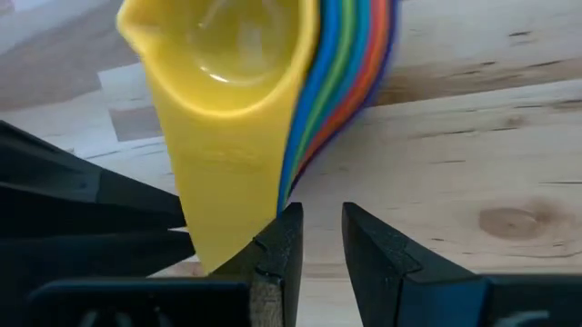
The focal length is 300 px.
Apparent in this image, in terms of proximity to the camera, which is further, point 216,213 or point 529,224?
point 529,224

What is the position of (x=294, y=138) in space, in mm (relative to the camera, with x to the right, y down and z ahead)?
(-1, -7, 86)

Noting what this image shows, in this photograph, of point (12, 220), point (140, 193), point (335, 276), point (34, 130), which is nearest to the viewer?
point (12, 220)

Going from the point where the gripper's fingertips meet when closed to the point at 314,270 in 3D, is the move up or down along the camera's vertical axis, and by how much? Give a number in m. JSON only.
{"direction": "down", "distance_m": 0.046}

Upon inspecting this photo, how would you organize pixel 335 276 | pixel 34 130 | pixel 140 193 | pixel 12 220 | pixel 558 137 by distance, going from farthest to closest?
pixel 34 130, pixel 335 276, pixel 558 137, pixel 140 193, pixel 12 220

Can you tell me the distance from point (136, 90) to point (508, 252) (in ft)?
0.734

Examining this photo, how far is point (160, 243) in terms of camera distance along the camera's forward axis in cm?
11.2

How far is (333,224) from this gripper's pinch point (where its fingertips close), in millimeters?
62

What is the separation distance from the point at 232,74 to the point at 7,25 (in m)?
0.195

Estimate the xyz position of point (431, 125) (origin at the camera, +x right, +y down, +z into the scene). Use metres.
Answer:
(0.065, -0.018, 0.141)

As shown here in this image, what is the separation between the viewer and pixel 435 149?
5.64 inches

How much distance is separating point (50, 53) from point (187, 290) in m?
0.225

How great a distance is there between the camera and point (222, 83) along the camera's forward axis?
0.096m

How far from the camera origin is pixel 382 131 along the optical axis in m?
0.147

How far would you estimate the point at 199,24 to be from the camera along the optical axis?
94mm

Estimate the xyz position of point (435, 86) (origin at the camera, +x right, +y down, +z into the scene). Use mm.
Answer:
(64, -36, 136)

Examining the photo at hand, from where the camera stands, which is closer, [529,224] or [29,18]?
[529,224]

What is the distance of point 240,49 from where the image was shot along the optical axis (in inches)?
3.76

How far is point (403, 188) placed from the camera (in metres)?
0.152

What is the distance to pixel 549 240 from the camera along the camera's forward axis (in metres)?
0.141

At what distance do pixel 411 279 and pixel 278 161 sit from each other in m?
0.047

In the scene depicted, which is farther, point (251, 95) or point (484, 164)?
point (484, 164)

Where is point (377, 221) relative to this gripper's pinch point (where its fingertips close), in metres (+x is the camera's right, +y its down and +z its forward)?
(0.014, -0.002, -0.021)

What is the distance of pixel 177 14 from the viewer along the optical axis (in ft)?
0.299

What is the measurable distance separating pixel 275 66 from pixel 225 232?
0.057 m

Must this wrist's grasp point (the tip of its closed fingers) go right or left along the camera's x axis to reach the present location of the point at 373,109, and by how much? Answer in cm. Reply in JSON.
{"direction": "right", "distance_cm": 2.7}

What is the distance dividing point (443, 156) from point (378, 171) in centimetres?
3.1
